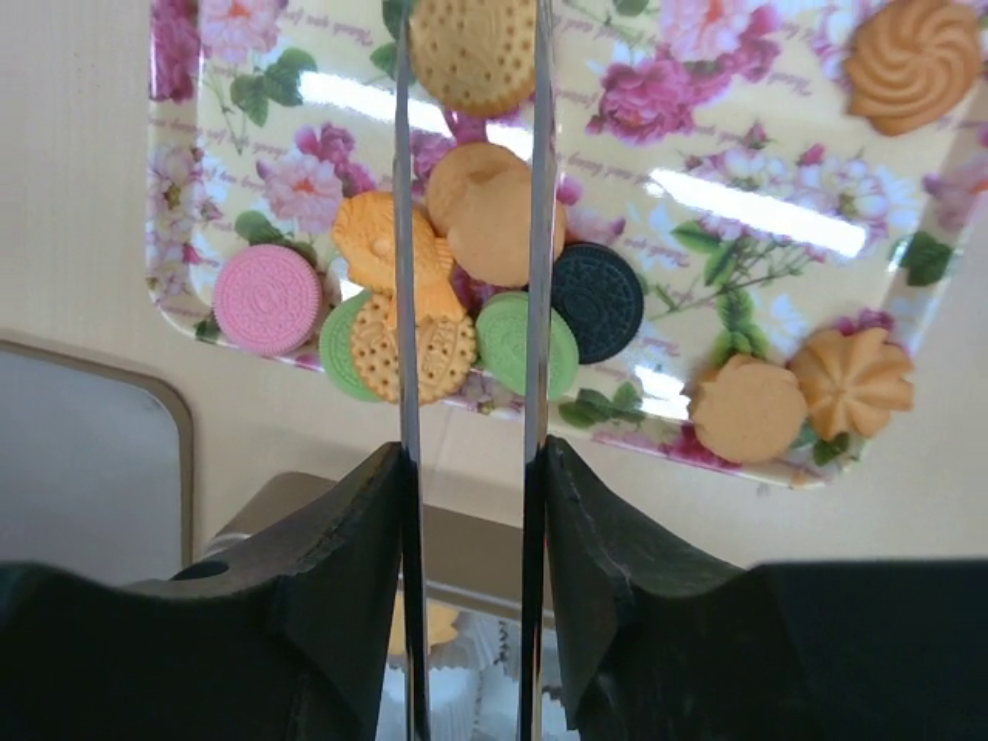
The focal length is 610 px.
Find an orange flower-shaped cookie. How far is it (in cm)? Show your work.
Pixel: (852, 385)
Opposite edges: (837, 330), (876, 433)
Apparent size = sqrt((876 - 837)**2 + (433 - 330)**2) = 110 px
Real size ~ 4.0 cm
Distance = focal length * real size / apparent size = 610 * 4.0 / 110 = 22.2 cm
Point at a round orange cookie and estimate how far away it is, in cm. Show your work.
Pixel: (488, 235)
Opposite edges: (489, 181), (489, 283)
Apparent size = 283 - 181 = 102 px
Real size ~ 3.5 cm
Distance = focal length * real size / apparent size = 610 * 3.5 / 102 = 20.9 cm
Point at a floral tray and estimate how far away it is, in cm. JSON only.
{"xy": [769, 223], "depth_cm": 22.3}
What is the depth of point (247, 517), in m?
0.253
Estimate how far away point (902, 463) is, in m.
0.249
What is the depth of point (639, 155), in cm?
22.0
